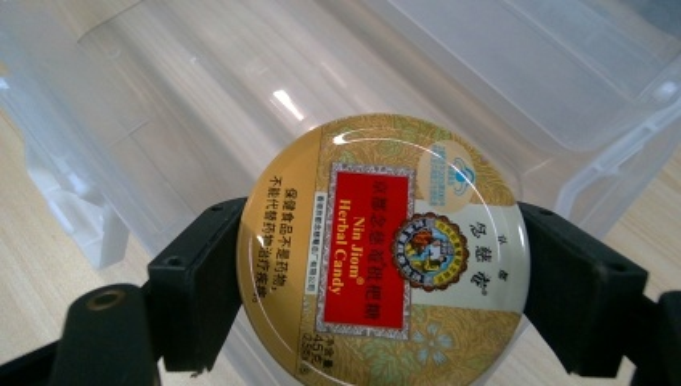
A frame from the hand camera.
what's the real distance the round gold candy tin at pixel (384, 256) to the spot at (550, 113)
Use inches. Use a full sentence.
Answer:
A string stretched from the round gold candy tin at pixel (384, 256) to the spot at (550, 113) would measure 9.6 inches.
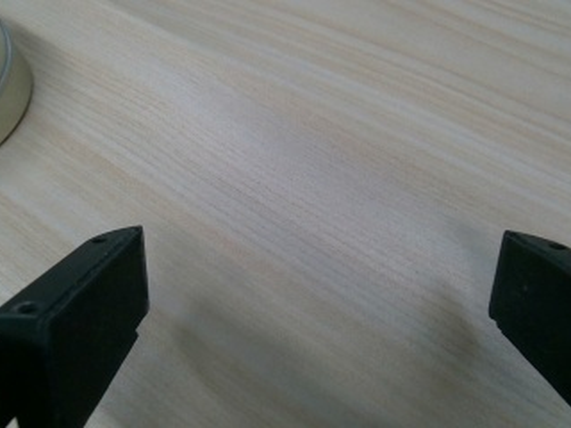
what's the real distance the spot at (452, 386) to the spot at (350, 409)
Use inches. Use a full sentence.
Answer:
A string stretched from the spot at (452, 386) to the spot at (350, 409) would measure 1.1 inches.
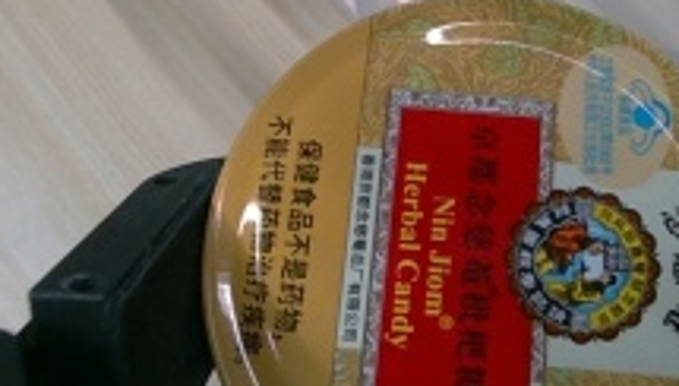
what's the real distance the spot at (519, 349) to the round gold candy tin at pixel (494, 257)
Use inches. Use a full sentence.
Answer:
A string stretched from the spot at (519, 349) to the round gold candy tin at pixel (494, 257) would measure 0.4 inches.
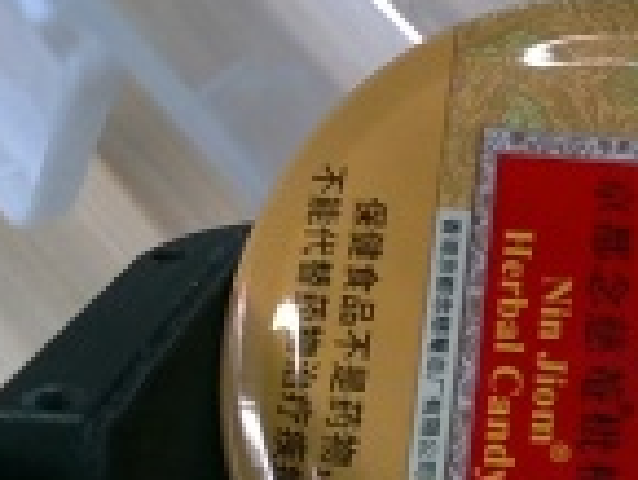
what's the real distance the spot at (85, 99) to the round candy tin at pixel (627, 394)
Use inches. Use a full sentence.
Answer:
A string stretched from the spot at (85, 99) to the round candy tin at pixel (627, 394) would measure 5.5 inches.
